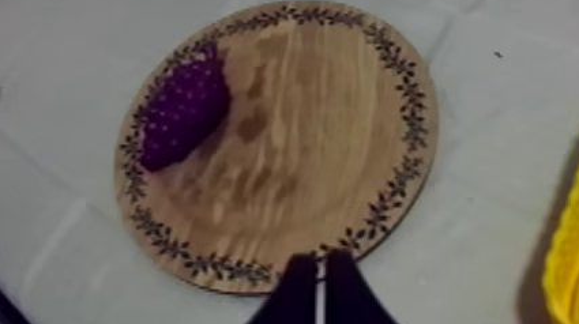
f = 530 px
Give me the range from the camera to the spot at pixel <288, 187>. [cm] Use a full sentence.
Seen from the camera, the spot at pixel <288, 187> lies at a depth of 45.2 cm.
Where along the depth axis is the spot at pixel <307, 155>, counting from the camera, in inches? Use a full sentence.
Looking through the camera, the spot at pixel <307, 155> is about 18.1 in away.
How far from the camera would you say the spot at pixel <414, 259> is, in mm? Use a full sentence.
From where the picture was taken, the spot at pixel <414, 259> is about 394 mm away.
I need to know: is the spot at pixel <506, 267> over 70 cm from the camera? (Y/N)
N
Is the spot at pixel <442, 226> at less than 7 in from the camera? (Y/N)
N
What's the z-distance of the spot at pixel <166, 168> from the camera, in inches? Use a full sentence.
The spot at pixel <166, 168> lies at roughly 19.5 in from the camera.
